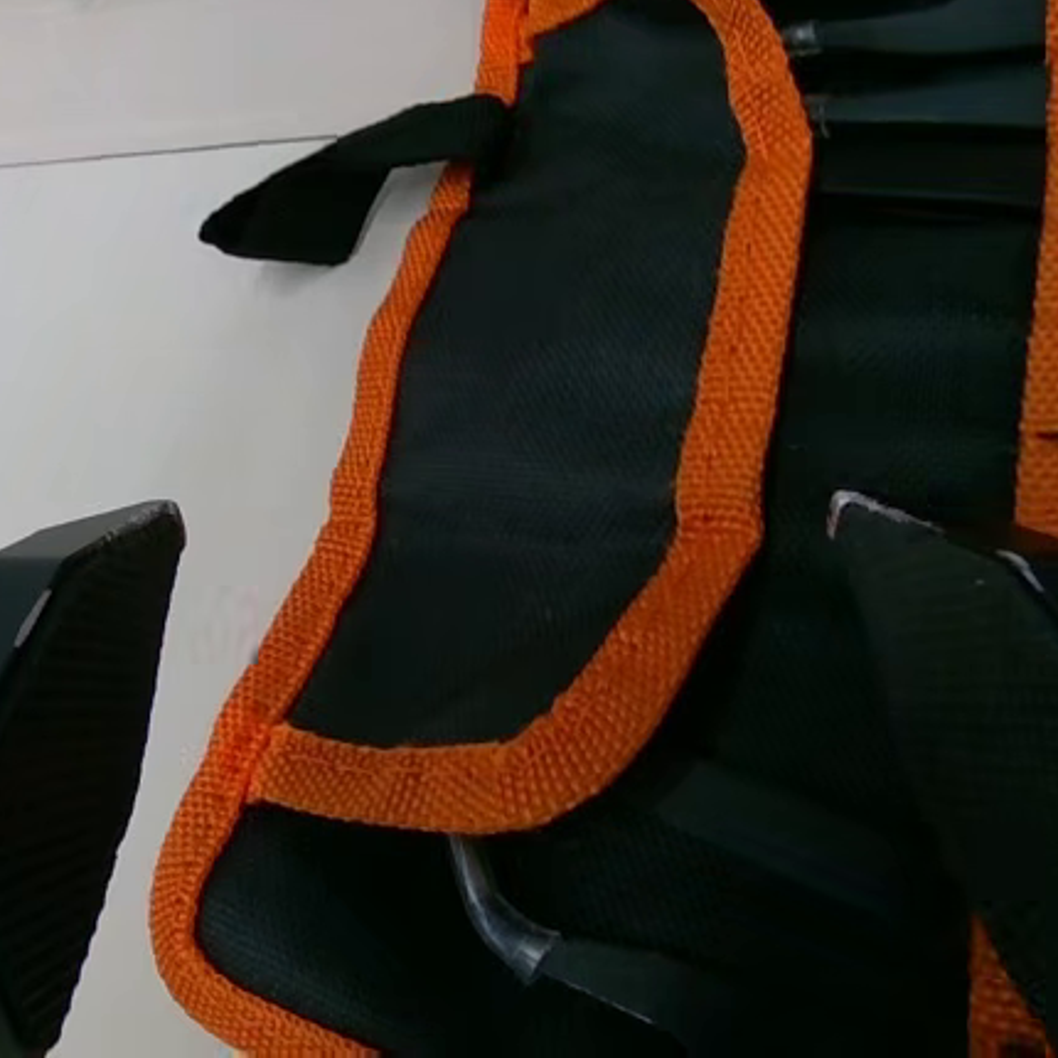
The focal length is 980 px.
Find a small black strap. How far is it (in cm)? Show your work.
Position in the image: (303, 215)
Endpoints: (242, 257), (504, 101)
Apparent size = sqrt((504 - 242)^2 + (257 - 101)^2) = 305 px
Physical size: about 5.7 cm
Depth = focal length * physical size / apparent size = 980 * 5.7 / 305 = 18.3 cm
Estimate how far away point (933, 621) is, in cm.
8.4
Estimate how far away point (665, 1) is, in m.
0.160
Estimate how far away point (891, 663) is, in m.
0.093
